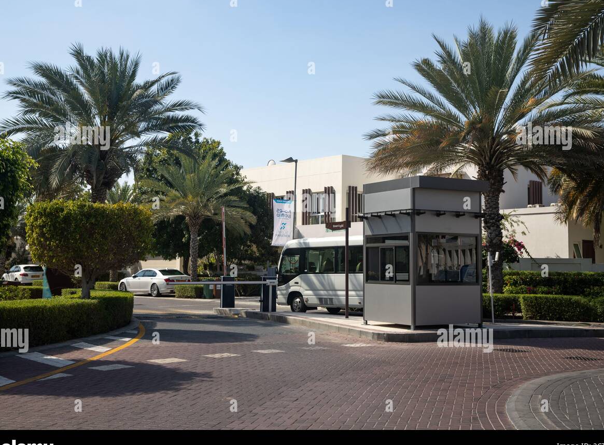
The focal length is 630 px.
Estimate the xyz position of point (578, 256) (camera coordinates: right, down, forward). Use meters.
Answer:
(14.14, 1.73, 32.11)

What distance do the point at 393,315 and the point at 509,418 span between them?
8.86 metres

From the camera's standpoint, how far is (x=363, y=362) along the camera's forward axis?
35.9 feet

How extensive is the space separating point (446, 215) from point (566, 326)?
5.42m

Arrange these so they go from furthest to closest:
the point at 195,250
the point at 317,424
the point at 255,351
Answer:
the point at 195,250, the point at 255,351, the point at 317,424

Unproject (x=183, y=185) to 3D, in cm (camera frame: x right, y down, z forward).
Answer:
(-625, -194, 3340)

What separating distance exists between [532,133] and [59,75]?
1619 centimetres

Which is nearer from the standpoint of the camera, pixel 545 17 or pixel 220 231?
pixel 545 17

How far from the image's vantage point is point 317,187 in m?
45.6

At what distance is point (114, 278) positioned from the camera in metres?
41.9

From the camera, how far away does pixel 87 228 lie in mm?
17141

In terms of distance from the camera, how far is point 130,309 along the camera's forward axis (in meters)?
17.8

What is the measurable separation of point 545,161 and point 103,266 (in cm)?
1344

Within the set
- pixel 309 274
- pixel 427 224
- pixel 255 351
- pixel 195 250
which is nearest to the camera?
pixel 255 351

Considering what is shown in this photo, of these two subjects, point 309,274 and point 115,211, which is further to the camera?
point 309,274

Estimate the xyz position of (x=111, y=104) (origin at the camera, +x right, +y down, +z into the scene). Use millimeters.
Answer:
(-6912, -4294, 23121)

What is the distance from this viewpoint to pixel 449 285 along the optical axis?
605 inches

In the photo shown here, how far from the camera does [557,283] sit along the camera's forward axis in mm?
21796

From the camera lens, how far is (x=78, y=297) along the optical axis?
1751 cm

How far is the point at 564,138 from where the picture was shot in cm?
1849

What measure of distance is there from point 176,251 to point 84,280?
20.2 meters

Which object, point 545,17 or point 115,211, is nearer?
point 545,17

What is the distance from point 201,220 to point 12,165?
23.3 m
